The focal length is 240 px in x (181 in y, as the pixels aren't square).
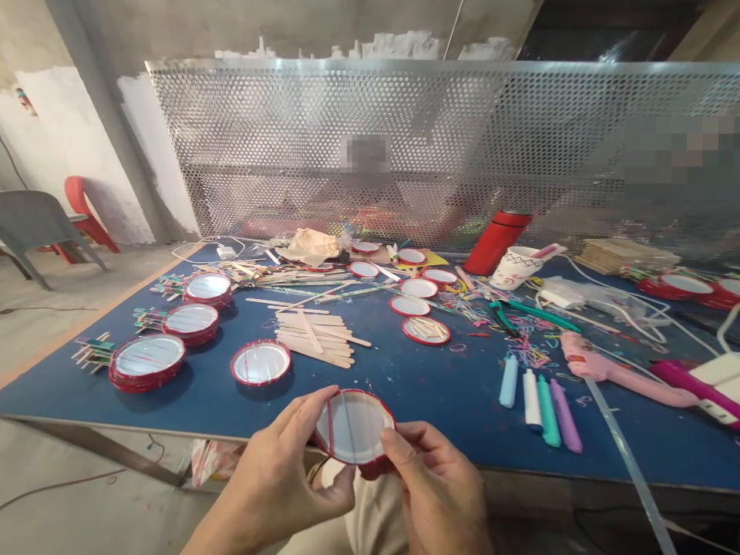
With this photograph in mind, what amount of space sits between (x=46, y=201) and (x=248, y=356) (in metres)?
2.07

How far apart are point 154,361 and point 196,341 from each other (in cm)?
6.9

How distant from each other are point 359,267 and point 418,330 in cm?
24.0

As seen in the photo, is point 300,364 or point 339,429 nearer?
point 339,429

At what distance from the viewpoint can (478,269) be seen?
656 millimetres

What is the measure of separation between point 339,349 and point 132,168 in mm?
2570

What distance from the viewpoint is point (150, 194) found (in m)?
1.85

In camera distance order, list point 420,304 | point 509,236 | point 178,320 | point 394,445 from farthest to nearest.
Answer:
point 509,236 > point 420,304 > point 178,320 > point 394,445

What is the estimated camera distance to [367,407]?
0.777ft

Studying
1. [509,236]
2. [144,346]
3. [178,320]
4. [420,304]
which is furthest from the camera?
[509,236]

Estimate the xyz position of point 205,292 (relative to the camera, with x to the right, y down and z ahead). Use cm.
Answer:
(-26.5, 3.3, 34.6)

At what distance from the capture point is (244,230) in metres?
0.66

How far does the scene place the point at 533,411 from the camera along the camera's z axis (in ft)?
1.09

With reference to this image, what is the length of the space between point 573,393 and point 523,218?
401 millimetres

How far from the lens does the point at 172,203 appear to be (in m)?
2.02

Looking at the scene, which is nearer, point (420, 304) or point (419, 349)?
point (419, 349)

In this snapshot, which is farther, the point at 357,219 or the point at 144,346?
the point at 357,219

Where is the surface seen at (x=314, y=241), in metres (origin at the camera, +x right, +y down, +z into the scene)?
(-0.142, -0.121, 0.607)

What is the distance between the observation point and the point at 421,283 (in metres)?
0.55

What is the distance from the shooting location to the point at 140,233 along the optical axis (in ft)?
6.46

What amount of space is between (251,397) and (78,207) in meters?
2.82

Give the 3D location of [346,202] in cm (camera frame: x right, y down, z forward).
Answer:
(-12.4, -49.7, 121.3)

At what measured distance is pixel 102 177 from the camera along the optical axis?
1.48 m
